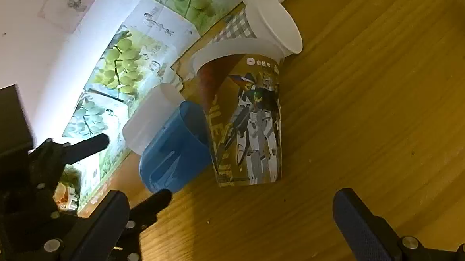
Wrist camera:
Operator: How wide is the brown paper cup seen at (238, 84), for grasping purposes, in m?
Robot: Approx. 0.062 meters.
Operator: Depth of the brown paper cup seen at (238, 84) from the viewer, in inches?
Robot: Approx. 7.4 inches.
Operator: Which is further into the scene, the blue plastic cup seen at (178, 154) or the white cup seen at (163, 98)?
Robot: The white cup.
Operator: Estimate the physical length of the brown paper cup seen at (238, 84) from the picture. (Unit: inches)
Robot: Approx. 4.5 inches.
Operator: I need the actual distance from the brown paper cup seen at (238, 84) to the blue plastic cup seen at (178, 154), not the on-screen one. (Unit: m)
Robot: Approx. 0.106 meters.
